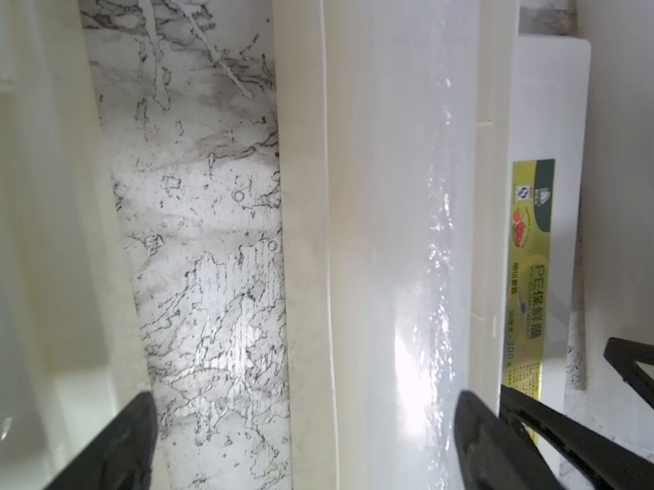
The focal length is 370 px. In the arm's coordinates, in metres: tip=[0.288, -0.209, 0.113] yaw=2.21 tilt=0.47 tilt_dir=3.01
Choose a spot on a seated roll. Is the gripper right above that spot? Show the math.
Seated roll: pixel (398, 204)
Spot straight below the gripper: (230, 278)
Error right in the picture ~ 0.040 m
Error up in the picture ~ 0.045 m
Picture right, in the arm's axes = (cos(yaw), sin(yaw)) = (cos(2.21), sin(2.21)) = (-0.597, 0.803)
Picture up, in the arm's axes = (-sin(yaw), cos(yaw)) = (-0.803, -0.597)
Move = error right * picture right + error up * picture up = 0.040 * (-0.597, 0.803) + 0.045 * (-0.803, -0.597) = (-0.060, 0.005) m
Goal = tip + move = (0.288, -0.209) + (-0.060, 0.005) = (0.228, -0.204) m
Length of the move = sqrt((-0.060)**2 + 0.005**2) = 0.060 m
Lined up (within 0.02 m)? 0.060 >= 0.02, so no
